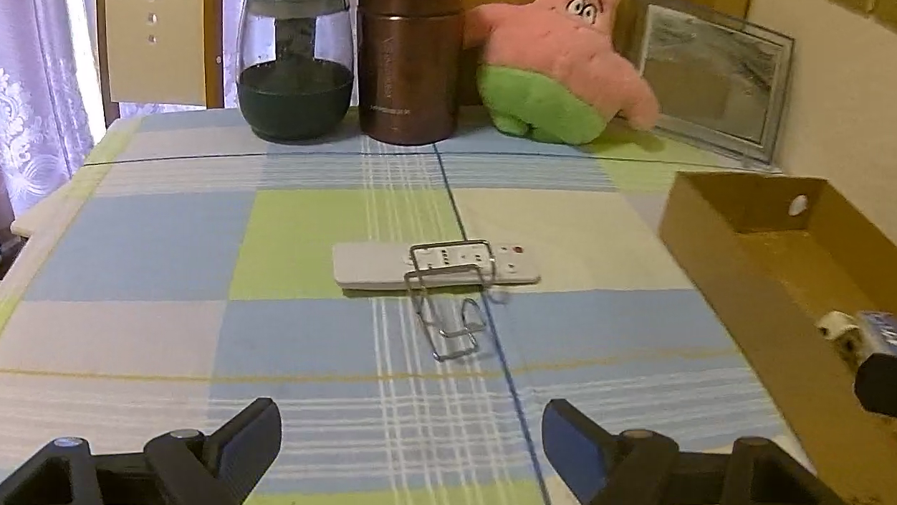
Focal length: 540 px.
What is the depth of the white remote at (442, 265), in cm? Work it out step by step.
Actual span ≈ 14.7 cm
Edge pixels: (333, 267), (537, 264)
Span in the image = √((537 − 333)² + (267 − 264)²) = 204 px
Distance from the camera = focal length × actual span ÷ span in the image = 540 × 14.7 ÷ 204 = 38.9 cm
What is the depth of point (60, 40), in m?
1.15
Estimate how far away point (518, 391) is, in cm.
30.5
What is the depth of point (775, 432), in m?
0.27
